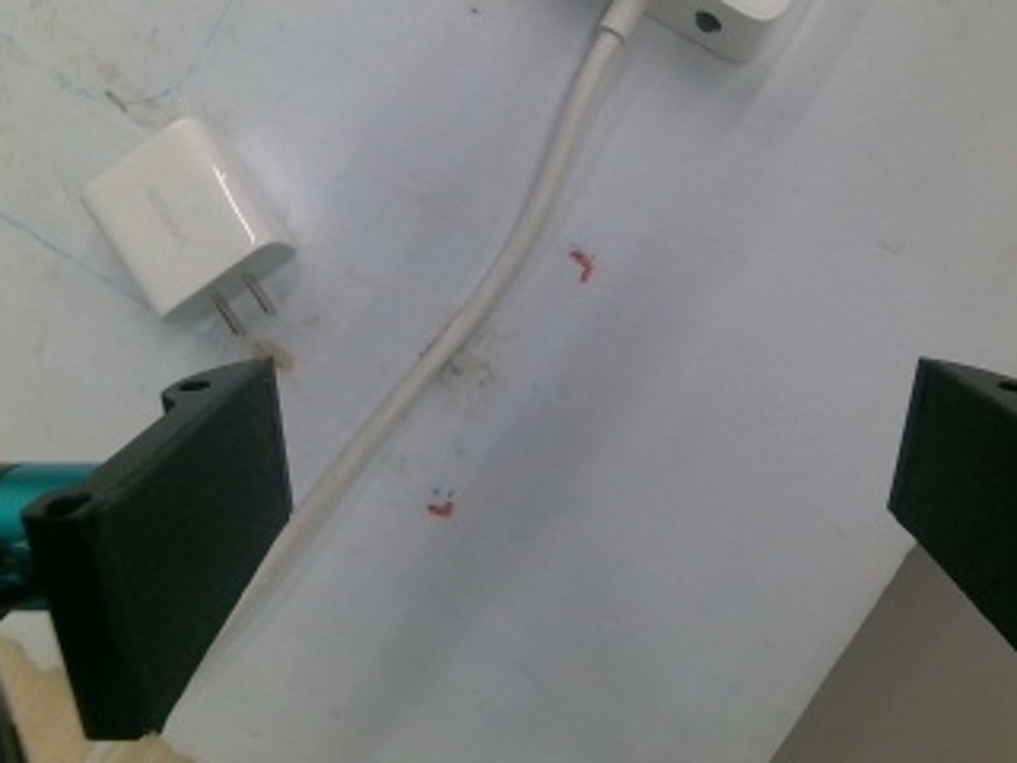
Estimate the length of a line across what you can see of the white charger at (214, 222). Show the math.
Real size ≈ 4.6 cm
Endpoints: (134, 276), (259, 193)
Apparent size = √((259 − 134)² + (276 − 193)²) = 150 px
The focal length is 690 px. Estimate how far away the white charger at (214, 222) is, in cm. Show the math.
Depth = focal length × real size ÷ apparent size = 690 × 4.6 ÷ 150 = 21.2 cm
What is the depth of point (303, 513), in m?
0.243
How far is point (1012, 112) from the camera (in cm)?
22.3
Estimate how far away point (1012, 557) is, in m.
0.079
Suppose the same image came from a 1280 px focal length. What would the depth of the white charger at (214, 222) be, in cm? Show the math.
Depth = focal length × real size ÷ apparent size = 1280 × 4.6 ÷ 150 = 39.3 cm
